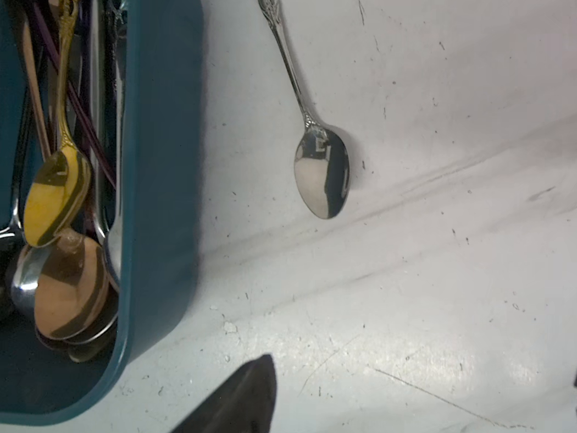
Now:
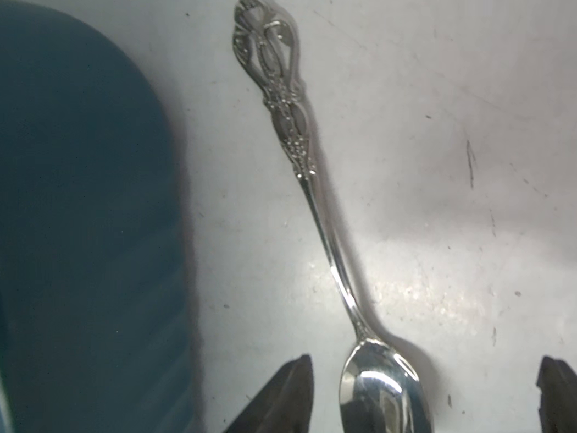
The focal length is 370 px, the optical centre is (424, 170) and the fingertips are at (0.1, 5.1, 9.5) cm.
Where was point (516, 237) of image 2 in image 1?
[389, 49]
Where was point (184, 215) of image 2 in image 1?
[203, 67]
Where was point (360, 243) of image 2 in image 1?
[305, 67]
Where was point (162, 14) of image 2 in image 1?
out of view
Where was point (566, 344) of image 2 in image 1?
[424, 110]
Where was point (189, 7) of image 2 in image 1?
out of view
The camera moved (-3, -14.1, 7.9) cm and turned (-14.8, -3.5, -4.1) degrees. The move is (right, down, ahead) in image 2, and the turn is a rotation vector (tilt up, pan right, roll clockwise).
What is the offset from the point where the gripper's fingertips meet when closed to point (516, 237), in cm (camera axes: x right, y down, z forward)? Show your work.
Match in image 1: (389, 49)
Lens distortion: small
With the camera's turn undone = (389, 49) rotated by (14.8, 3.5, 4.1) degrees = (422, -70)
Parallax in y = -70 − 237 = -307 px
Pixels from centre = -70 − 170 = -240 px
Depth = (focal length × move down − pixels from centre × move ahead) / parallax = (370 × (-14.1) − (-240) × 7.9) / (-307) = (-5217 − (-1896)) / (-307) = -3321 / (-307) = 10.8 cm
Right of the camera = (x − centre x) × depth / focal length = (516 − 424) × 10.8 / 370 = 2.7 cm
Down from the camera = (y − centre y) × depth / focal length = (237 − 170) × 10.8 / 370 = 2.0 cm
Offset = (right, down, depth) − fingertips = (2.7, 2.0, 10.8) − (0.1, 5.1, 9.5) = (2.6, -3.1, 1.3) cm
Between the fingers? no
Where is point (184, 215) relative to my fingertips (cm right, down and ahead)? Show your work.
Match in image 1: (203, 67)
Lens distortion: small
With the camera's turn undone = (203, 67) rotated by (14.8, 3.5, 4.1) degrees = (221, -58)
Parallax in y = -58 − 215 = -273 px
Pixels from centre = -58 − 170 = -228 px
Depth = (focal length × move down − pixels from centre × move ahead) / parallax = (370 × (-14.1) − (-228) × 7.9) / (-273) = (-5217 − (-1801.2)) / (-273) = -3415.8 / (-273) = 12.5 cm
Right of the camera = (x − centre x) × depth / focal length = (184 − 424) × 12.5 / 370 = -8.1 cm
Down from the camera = (y − centre y) × depth / focal length = (215 − 170) × 12.5 / 370 = 1.5 cm
Offset = (right, down, depth) − fingertips = (-8.1, 1.5, 12.5) − (0.1, 5.1, 9.5) = (-8.2, -3.6, 3.0) cm
Between the fingers? no
